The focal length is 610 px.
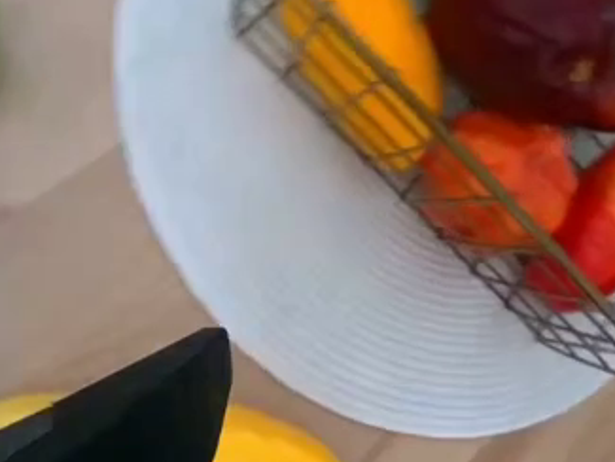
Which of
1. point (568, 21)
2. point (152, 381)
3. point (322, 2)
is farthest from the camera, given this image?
point (568, 21)

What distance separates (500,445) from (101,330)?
8.39 inches

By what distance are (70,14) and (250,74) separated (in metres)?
0.08

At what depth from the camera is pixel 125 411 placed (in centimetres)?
7.6

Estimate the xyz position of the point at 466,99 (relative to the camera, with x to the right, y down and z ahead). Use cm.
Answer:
(7.6, -6.3, 28.7)

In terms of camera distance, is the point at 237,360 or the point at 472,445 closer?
the point at 237,360

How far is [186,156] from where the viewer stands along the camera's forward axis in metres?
0.29

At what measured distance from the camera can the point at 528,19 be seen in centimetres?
23.6

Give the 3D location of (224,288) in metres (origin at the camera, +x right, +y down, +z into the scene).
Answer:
(-0.037, 0.026, 0.286)

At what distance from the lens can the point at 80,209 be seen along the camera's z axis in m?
0.28

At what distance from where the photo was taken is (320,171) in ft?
1.01

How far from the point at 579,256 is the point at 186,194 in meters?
0.19

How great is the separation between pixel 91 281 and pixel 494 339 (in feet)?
0.67

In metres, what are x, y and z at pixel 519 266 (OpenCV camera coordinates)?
(0.118, 0.019, 0.329)

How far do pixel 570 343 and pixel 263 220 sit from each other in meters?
0.19

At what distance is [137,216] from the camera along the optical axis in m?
0.28

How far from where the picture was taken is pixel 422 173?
301mm

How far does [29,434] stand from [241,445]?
18.9 cm

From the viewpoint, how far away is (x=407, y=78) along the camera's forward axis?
26.6 cm

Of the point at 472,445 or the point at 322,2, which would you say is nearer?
the point at 322,2

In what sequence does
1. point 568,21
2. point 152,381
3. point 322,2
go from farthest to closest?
point 568,21
point 322,2
point 152,381

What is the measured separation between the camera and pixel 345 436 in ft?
0.98

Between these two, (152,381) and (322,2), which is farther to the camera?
(322,2)
